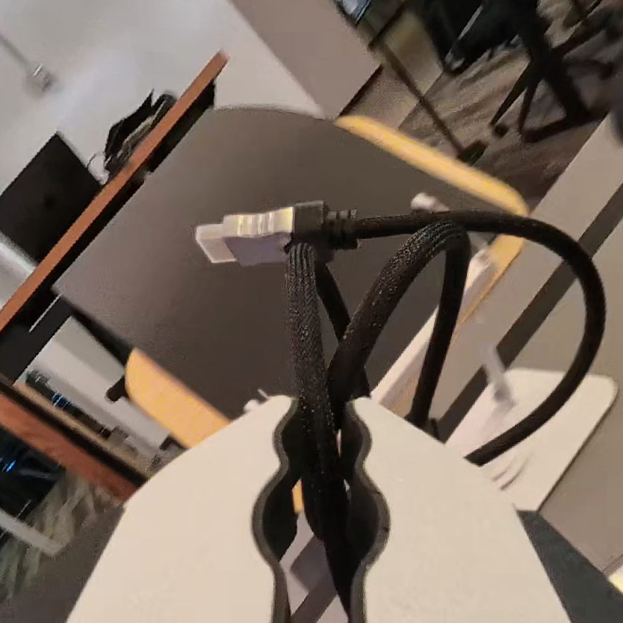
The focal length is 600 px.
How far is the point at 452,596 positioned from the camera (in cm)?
7.2

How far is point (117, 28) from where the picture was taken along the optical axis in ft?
15.59

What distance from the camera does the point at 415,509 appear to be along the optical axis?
8.9 cm

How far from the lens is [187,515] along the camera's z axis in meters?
0.09

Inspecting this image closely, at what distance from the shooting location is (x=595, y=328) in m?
0.20

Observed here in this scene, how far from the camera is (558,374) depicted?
23.86 inches

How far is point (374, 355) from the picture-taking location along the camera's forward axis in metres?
0.50
